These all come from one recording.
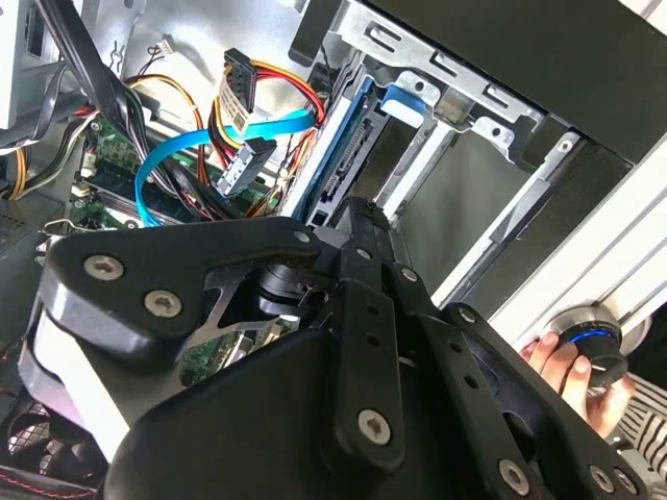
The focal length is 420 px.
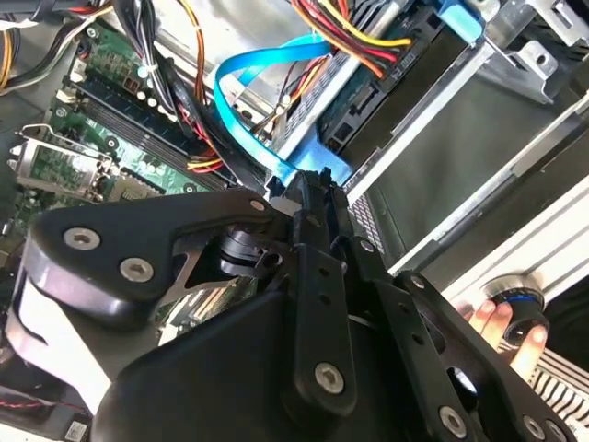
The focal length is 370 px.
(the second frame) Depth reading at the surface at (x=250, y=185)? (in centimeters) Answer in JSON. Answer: {"value_cm": 24.5}
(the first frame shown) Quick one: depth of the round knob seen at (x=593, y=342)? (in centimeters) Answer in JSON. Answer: {"value_cm": 38.5}
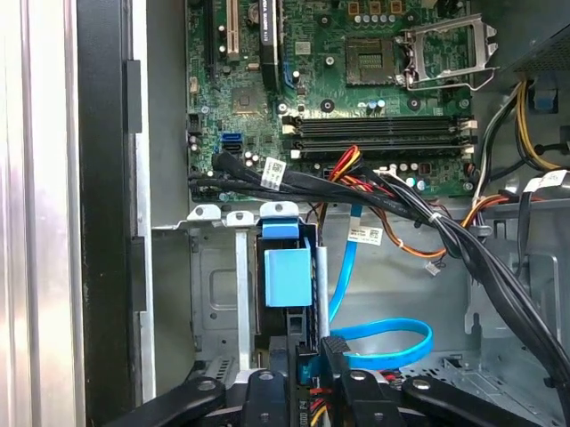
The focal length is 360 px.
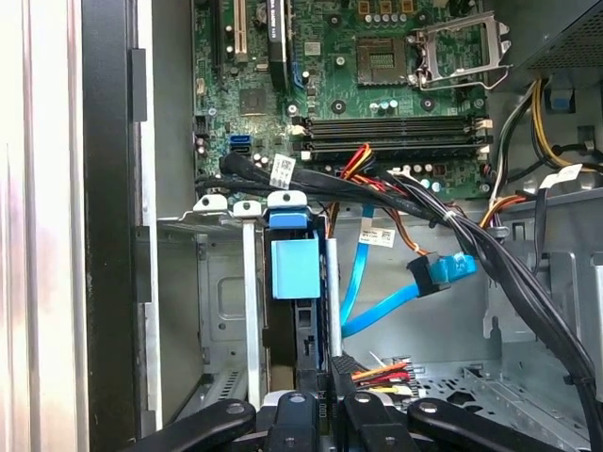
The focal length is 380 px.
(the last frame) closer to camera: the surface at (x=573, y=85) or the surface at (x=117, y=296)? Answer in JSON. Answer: {"value": "surface at (x=117, y=296)"}
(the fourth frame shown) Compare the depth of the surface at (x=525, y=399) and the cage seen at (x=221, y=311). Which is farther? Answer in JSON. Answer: {"value": "cage seen at (x=221, y=311)"}
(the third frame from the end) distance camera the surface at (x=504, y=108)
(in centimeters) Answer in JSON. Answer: {"value_cm": 20.4}
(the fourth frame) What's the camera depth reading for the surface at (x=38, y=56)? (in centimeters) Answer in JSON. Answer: {"value_cm": 33.0}
